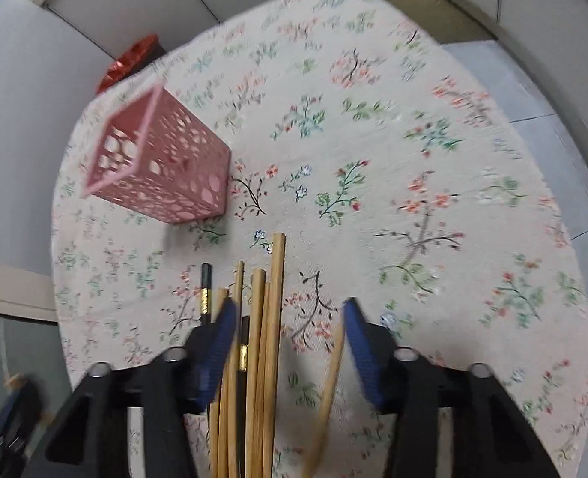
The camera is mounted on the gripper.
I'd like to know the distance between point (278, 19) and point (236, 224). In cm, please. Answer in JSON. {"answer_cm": 29.0}
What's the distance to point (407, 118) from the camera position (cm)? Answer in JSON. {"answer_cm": 17.4}
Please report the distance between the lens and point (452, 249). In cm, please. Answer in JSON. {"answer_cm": 14.3}
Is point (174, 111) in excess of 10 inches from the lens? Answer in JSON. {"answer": false}
